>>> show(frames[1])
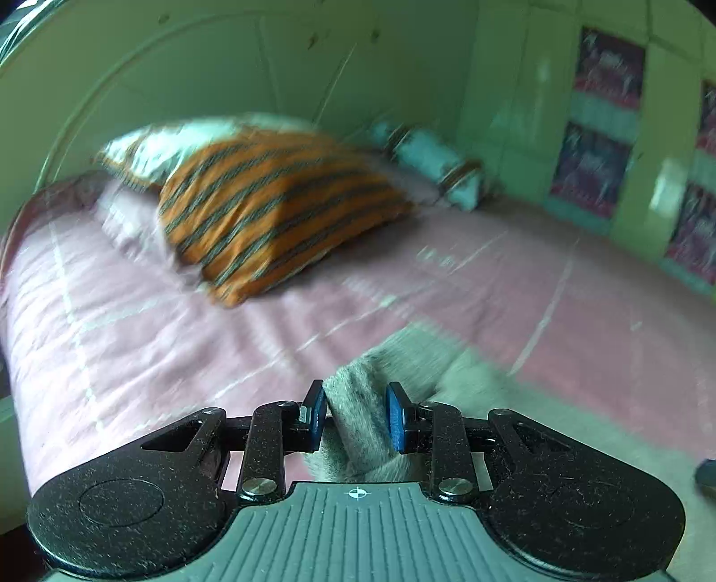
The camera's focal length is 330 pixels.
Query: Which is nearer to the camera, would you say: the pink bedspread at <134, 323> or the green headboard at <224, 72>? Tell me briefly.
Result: Closer: the pink bedspread
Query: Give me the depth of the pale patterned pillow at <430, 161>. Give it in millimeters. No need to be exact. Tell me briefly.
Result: Close to 763 mm.
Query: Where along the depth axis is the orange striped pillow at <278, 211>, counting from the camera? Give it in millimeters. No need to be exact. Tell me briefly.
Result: 307 mm from the camera.
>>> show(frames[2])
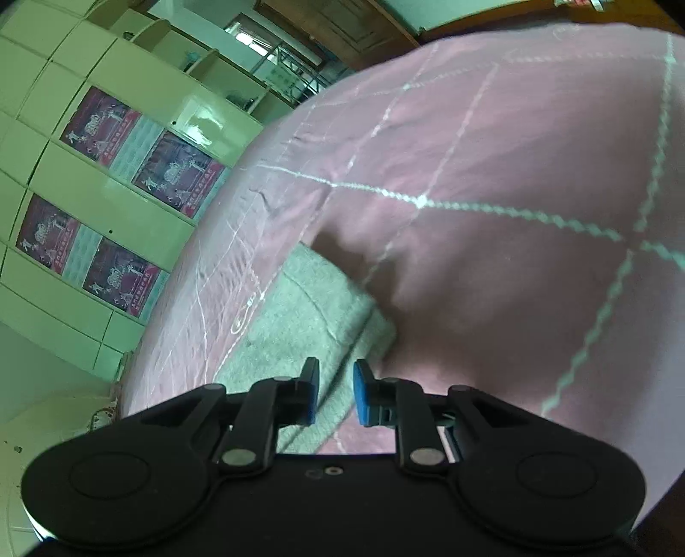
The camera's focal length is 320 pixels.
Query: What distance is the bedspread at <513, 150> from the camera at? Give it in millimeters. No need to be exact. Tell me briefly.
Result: That's 143 mm.
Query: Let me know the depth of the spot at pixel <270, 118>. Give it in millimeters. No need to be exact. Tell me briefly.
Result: It's about 1822 mm away.
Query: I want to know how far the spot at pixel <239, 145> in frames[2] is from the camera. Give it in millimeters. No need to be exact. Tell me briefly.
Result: That's 1682 mm.
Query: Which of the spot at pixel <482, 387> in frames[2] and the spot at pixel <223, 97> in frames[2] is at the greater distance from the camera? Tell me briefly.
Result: The spot at pixel <223, 97> in frames[2].
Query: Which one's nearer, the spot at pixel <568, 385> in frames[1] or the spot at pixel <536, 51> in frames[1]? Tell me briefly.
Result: Closer: the spot at pixel <568, 385> in frames[1]
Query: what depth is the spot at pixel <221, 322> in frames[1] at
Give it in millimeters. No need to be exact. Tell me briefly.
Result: About 261 mm.
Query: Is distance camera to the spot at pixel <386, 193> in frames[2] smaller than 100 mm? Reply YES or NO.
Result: NO
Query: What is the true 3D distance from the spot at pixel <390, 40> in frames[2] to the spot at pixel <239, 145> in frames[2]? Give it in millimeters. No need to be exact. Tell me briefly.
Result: It comes to 1227 mm.
